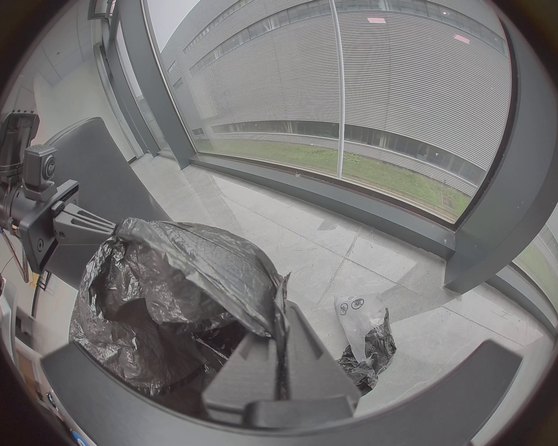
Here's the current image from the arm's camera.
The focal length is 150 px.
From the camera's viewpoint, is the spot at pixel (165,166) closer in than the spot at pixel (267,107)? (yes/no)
no
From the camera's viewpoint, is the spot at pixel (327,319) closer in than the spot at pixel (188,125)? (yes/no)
yes
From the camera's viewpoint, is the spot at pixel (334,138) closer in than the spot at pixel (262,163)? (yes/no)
yes
